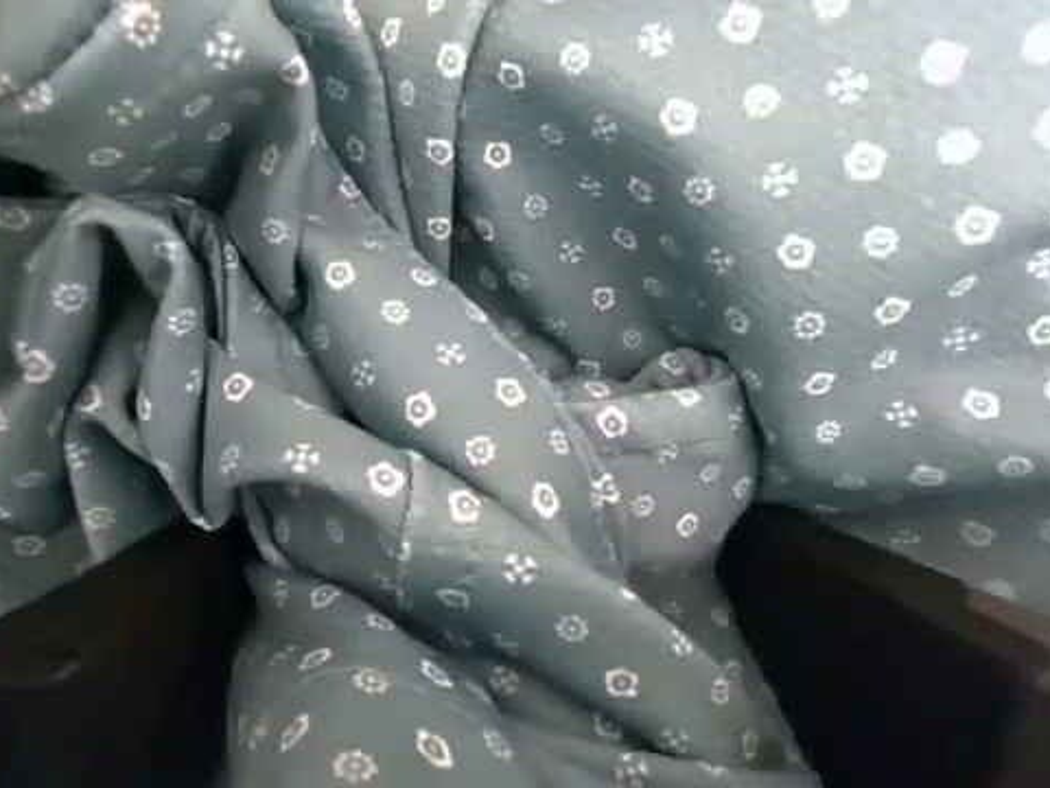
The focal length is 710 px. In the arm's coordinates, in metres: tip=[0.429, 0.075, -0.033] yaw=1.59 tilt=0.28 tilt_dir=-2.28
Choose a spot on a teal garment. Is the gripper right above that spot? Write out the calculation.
Teal garment: pixel (184, 287)
Where the gripper would land: (501, 519)
Offset right in the image ≈ -0.034 m
Offset up in the image ≈ 0.036 m
Image right, in the arm's axes = (cos(yaw), sin(yaw)) = (cos(1.59), sin(1.59)) = (-0.019, 1.000)
Image up, in the arm's axes = (-sin(yaw), cos(yaw)) = (-1.000, -0.019)
Move = offset right × image right + offset up × image up = -0.034 × (-0.019, 1.000) + 0.036 × (-1.000, -0.019) = (-0.035, -0.035) m
New position = tip + move = (0.429, 0.075) + (-0.035, -0.035) = (0.394, 0.040) m
Length of the move = √((-0.035)² + (-0.035)²) = 0.049 m
Lined up (within 0.02 m)? 0.049 ≥ 0.02, so no
